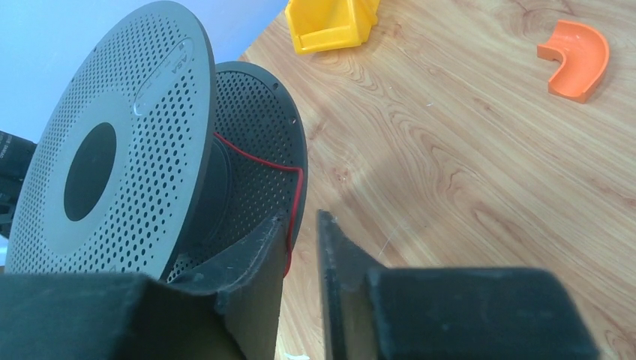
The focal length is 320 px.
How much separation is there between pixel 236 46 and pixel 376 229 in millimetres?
523

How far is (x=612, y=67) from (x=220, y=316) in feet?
1.268

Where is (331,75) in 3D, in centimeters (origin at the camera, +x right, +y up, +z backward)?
(2.6, 15.8, -49.3)

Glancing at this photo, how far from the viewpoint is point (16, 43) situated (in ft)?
1.756

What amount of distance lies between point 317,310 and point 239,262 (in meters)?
0.304

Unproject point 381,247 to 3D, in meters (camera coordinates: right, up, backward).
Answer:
(0.072, -0.075, -0.347)

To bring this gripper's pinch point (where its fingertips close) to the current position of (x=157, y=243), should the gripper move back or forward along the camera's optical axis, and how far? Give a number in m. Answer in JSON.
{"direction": "back", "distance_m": 0.033}

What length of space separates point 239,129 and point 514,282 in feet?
0.614

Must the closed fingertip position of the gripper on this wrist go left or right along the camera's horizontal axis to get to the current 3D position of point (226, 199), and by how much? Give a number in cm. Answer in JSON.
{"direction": "left", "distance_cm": 4.6}

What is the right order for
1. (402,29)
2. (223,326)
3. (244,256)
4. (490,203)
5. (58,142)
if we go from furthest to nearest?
1. (402,29)
2. (490,203)
3. (58,142)
4. (244,256)
5. (223,326)

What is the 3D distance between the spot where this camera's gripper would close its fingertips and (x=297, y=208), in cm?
1.5

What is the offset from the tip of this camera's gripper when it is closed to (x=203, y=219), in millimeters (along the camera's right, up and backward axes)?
(-60, -6, -40)

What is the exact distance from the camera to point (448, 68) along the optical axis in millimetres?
383

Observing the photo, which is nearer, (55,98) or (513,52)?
(513,52)

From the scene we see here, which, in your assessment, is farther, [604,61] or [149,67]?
[604,61]

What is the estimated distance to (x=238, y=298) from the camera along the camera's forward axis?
71 mm

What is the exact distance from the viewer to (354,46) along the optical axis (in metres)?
0.461

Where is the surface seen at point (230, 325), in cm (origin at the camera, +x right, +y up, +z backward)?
(-1.7, -3.0, -6.4)

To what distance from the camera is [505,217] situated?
291 mm

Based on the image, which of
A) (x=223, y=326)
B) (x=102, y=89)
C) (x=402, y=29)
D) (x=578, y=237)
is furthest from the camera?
(x=402, y=29)

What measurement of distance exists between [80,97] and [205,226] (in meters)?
0.115

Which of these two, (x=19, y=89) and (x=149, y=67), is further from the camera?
(x=19, y=89)

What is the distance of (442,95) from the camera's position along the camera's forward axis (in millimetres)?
373

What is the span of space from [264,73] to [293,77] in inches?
13.91

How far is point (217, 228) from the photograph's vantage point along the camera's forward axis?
0.610 ft

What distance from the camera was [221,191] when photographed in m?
0.192

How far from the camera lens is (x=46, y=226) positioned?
0.180 meters
